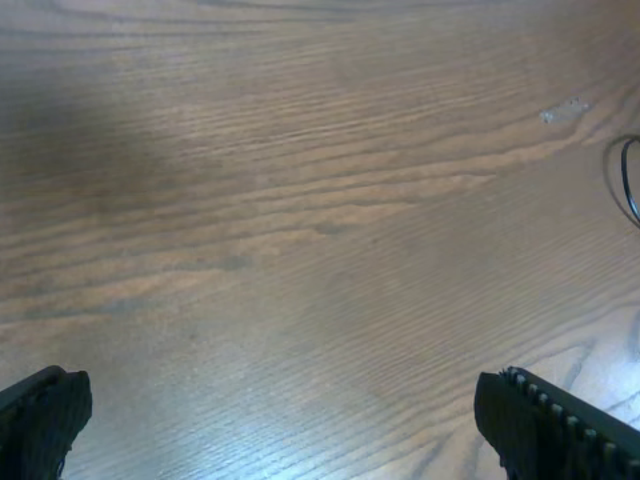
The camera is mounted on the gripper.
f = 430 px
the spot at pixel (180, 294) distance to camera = 29.6 cm
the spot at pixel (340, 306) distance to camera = 34.1 cm
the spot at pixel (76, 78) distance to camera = 30.4 cm
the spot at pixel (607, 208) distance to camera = 49.2 cm
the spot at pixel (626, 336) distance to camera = 45.4 cm
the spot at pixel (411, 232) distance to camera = 38.4 cm
